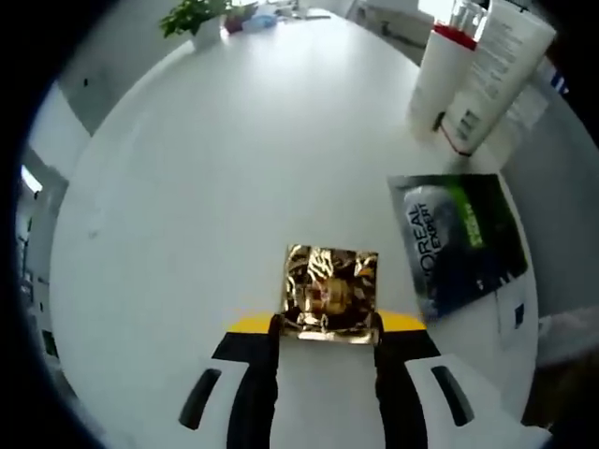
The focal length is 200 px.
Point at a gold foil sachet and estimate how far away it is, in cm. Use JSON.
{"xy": [329, 289], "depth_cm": 12.6}
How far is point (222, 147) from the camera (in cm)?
18.0
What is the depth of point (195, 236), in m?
0.146
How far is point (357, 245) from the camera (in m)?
0.139
